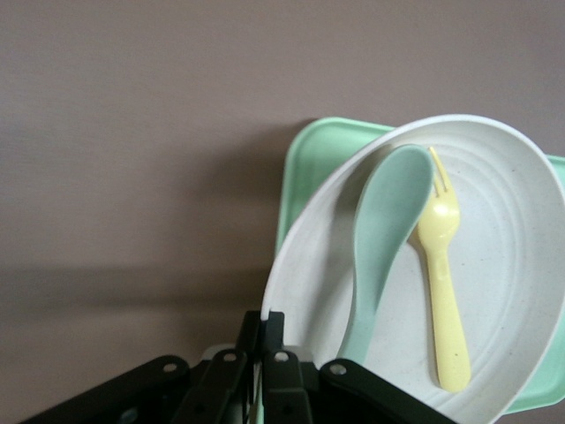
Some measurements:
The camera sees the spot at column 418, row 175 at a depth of 16.6 cm.
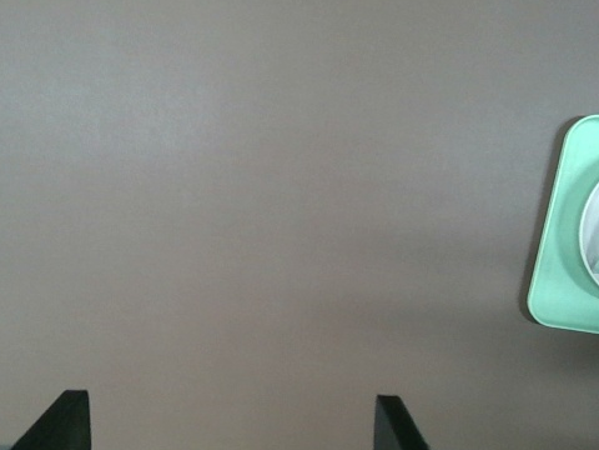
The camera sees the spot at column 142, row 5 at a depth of 57.3 cm.
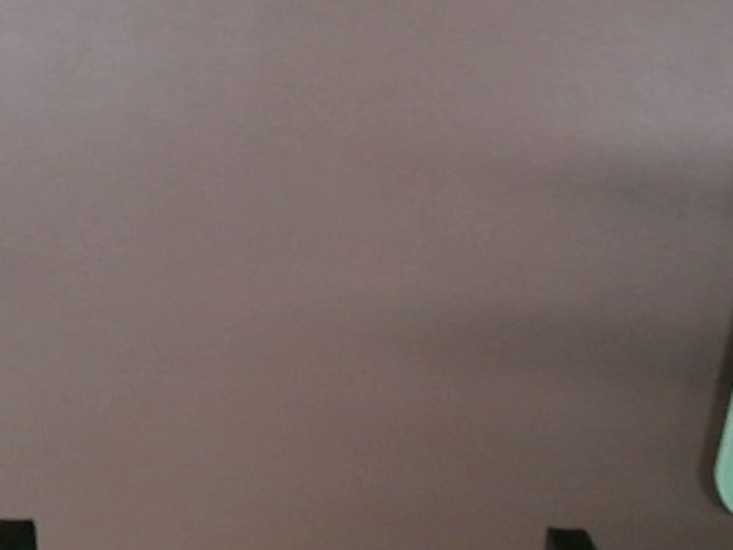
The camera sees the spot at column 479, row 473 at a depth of 53.0 cm.
